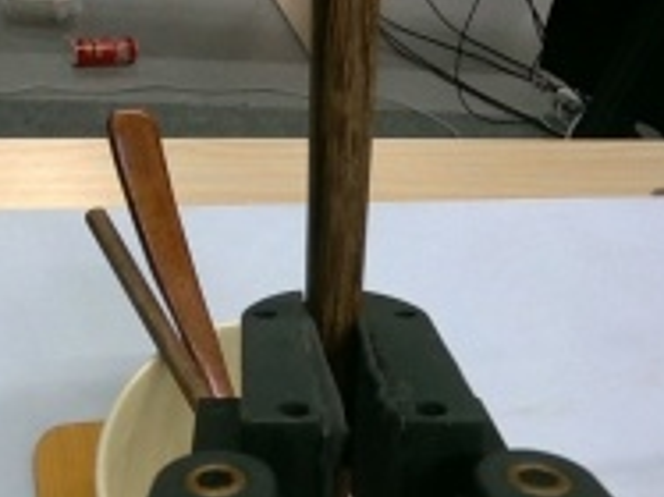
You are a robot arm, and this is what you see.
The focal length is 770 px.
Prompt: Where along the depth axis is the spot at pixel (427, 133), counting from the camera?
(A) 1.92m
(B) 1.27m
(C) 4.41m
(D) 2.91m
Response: (A) 1.92m

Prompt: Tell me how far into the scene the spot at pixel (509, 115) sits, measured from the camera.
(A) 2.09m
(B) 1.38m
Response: (A) 2.09m

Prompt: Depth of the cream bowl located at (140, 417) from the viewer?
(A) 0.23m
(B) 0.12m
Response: (A) 0.23m

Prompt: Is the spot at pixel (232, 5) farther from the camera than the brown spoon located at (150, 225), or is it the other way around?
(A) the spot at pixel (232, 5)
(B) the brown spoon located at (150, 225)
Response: (A) the spot at pixel (232, 5)

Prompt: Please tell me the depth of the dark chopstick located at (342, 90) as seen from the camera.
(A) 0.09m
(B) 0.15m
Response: (A) 0.09m

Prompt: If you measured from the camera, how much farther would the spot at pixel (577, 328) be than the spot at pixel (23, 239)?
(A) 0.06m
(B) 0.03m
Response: (A) 0.06m

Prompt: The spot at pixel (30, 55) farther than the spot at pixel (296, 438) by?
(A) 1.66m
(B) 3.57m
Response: (A) 1.66m

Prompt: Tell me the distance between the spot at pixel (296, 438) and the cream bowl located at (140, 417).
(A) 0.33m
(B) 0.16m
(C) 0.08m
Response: (B) 0.16m

